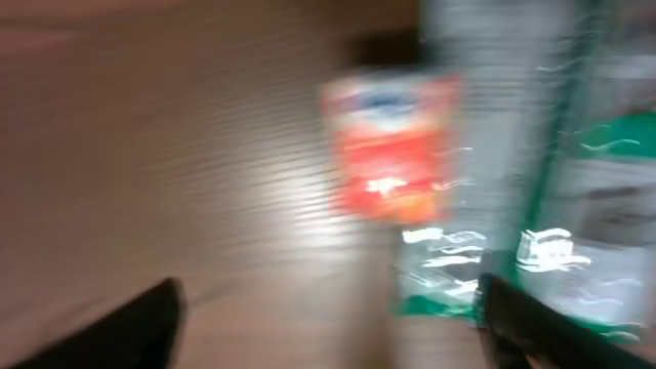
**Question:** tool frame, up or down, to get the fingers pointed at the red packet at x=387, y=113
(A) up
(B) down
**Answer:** (A)

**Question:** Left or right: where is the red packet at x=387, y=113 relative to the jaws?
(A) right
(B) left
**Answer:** (A)

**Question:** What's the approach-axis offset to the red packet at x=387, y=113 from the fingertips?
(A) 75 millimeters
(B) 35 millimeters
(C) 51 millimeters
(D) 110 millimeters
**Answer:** (A)

